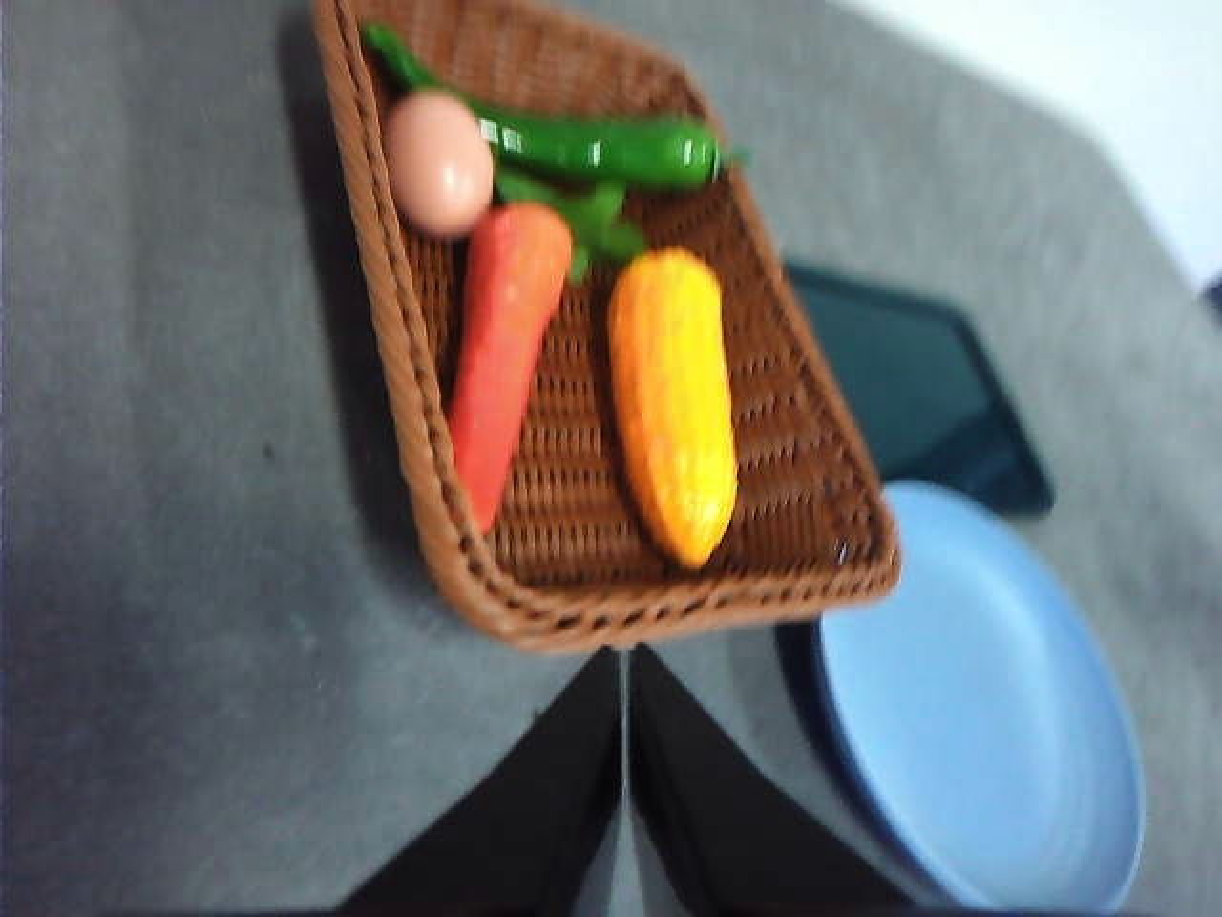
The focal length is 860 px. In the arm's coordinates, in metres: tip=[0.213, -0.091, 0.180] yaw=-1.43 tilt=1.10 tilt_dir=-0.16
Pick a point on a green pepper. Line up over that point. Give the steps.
Green pepper: at (594, 146)
Where the gripper would land: (330, 895)
Error right in the image ≈ 0.041 m
Error up in the image ≈ 0.301 m
Image right, in the arm's axes = (cos(yaw), sin(yaw)) = (cos(-1.43), sin(-1.43)) = (0.140, -0.990)
Image up, in the arm's axes = (-sin(yaw), cos(yaw)) = (0.990, 0.140)
Move = error right × image right + error up × image up = 0.041 × (0.140, -0.990) + 0.301 × (0.990, 0.140) = (0.304, 0.002) m
New position = tip + move = (0.213, -0.091) + (0.304, 0.002) = (0.517, -0.089) m
Distance to move = √(0.304² + 0.002²) = 0.304 m
Lined up before the move (within 0.02 m)? 0.304 ≥ 0.02, so no
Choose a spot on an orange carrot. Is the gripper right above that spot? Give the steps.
Orange carrot: at (501, 352)
Where the gripper would land: (330, 895)
Error right in the image ≈ 0.012 m
Error up in the image ≈ 0.167 m
Image right, in the arm's axes = (cos(yaw), sin(yaw)) = (cos(-1.43), sin(-1.43)) = (0.140, -0.990)
Image up, in the arm's axes = (-sin(yaw), cos(yaw)) = (0.990, 0.140)
Move = error right × image right + error up × image up = 0.012 × (0.140, -0.990) + 0.167 × (0.990, 0.140) = (0.167, 0.012) m
New position = tip + move = (0.213, -0.091) + (0.167, 0.012) = (0.380, -0.079) m
Distance to move = √(0.167² + 0.012²) = 0.167 m
Lined up (within 0.02 m)? 0.167 ≥ 0.02, so no
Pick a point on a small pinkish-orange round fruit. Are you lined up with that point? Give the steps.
Small pinkish-orange round fruit: at (442, 161)
Where the gripper would land: (330, 895)
Error right in the image ≈ -0.024 m, ignoring height (the point only appears right of the landing spot because of the viewpoint)
Error up in the image ≈ 0.239 m
Image right, in the arm's axes = (cos(yaw), sin(yaw)) = (cos(-1.43), sin(-1.43)) = (0.140, -0.990)
Image up, in the arm's axes = (-sin(yaw), cos(yaw)) = (0.990, 0.140)
Move = error right × image right + error up × image up = -0.024 × (0.140, -0.990) + 0.239 × (0.990, 0.140) = (0.233, 0.057) m
New position = tip + move = (0.213, -0.091) + (0.233, 0.057) = (0.446, -0.034) m
Distance to move = √(0.233² + 0.057²) = 0.240 m
Lined up (within 0.02 m)? 0.240 ≥ 0.02, so no
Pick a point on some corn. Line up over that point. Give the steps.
Corn: at (673, 402)
Where the gripper would land: (330, 895)
Error right in the image ≈ 0.078 m
Error up in the image ≈ 0.166 m
Image right, in the arm's axes = (cos(yaw), sin(yaw)) = (cos(-1.43), sin(-1.43)) = (0.140, -0.990)
Image up, in the arm's axes = (-sin(yaw), cos(yaw)) = (0.990, 0.140)
Move = error right × image right + error up × image up = 0.078 × (0.140, -0.990) + 0.166 × (0.990, 0.140) = (0.175, -0.054) m
New position = tip + move = (0.213, -0.091) + (0.175, -0.054) = (0.388, -0.145) m
Distance to move = √(0.175² + (-0.054)²) = 0.183 m
Lined up before the move (within 0.02 m)? 0.183 ≥ 0.02, so no
